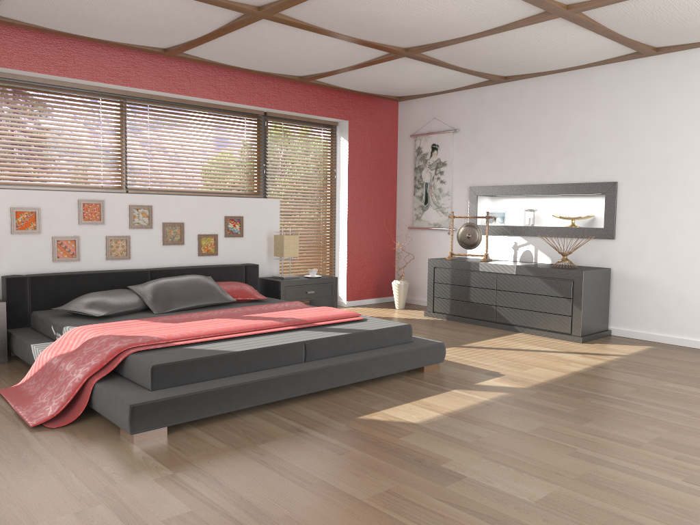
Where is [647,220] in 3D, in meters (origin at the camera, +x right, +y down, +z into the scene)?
(2.55, -0.36, 5.19)

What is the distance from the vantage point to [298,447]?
2.72 m

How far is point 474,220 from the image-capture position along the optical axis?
651cm

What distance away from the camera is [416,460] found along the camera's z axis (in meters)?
2.59

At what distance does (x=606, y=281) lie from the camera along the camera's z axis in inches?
210

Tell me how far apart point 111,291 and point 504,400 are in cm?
288

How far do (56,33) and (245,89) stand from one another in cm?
180

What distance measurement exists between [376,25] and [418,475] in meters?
2.98

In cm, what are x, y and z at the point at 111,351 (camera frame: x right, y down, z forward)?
(-124, 46, 315)

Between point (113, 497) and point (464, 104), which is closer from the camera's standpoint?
point (113, 497)

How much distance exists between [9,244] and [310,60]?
2.74 meters

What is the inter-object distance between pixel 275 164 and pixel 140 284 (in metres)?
2.05

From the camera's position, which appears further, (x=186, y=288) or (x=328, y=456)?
(x=186, y=288)

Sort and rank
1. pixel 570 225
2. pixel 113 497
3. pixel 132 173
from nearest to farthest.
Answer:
pixel 113 497 → pixel 132 173 → pixel 570 225

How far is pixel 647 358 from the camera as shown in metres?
4.55

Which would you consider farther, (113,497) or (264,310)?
(264,310)

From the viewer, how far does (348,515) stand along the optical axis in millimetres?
2101

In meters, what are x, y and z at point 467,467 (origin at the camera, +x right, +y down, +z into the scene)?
(0.49, 0.85, 2.52)

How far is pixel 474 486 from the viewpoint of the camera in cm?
234

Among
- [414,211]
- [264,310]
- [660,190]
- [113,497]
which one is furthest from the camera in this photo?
[414,211]

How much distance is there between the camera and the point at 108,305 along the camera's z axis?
422cm

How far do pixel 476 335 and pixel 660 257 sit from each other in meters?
1.67

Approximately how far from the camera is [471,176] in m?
6.54
